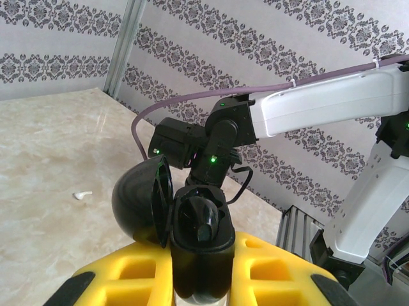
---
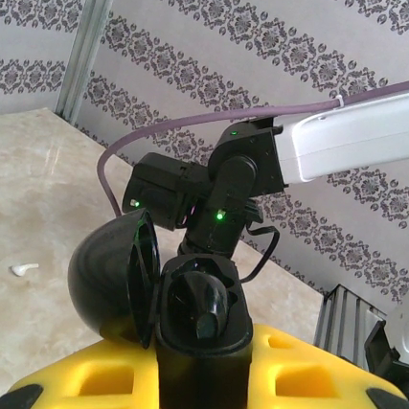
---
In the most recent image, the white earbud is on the left.
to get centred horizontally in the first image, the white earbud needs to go right.
